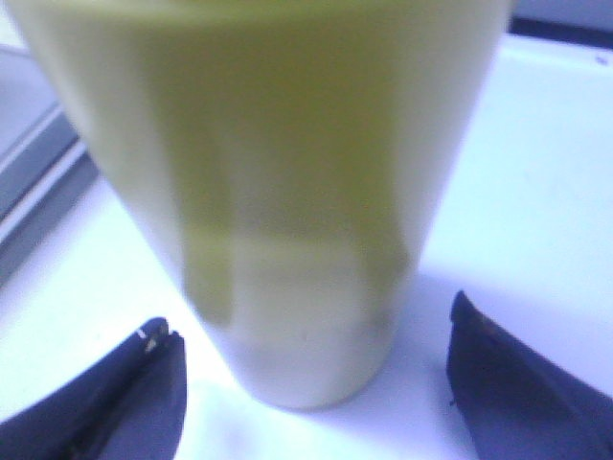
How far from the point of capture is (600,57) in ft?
0.855

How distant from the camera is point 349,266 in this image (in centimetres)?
8.2

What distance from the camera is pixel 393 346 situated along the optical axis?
0.558 feet

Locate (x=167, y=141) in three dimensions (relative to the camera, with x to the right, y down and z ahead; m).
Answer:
(-0.016, -0.009, 0.057)

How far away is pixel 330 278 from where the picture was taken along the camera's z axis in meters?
0.084

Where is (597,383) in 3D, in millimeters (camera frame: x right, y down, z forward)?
(99, 56, 160)

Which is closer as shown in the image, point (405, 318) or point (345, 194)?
point (345, 194)

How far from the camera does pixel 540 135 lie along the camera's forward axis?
230mm

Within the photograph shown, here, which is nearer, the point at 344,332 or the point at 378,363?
the point at 344,332

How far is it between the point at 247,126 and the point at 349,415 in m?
0.130

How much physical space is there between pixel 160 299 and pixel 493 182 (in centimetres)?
15.2

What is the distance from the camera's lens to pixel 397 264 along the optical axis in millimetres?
92

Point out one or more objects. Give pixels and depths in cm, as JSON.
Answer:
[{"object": "bottle", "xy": [287, 192], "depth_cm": 6.2}]

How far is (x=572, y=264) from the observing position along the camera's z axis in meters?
0.187

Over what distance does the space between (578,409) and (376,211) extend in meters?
0.042

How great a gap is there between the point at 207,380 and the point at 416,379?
0.237ft

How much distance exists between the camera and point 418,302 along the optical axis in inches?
7.08

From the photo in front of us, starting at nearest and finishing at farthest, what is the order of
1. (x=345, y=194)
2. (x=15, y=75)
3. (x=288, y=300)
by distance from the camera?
1. (x=345, y=194)
2. (x=288, y=300)
3. (x=15, y=75)
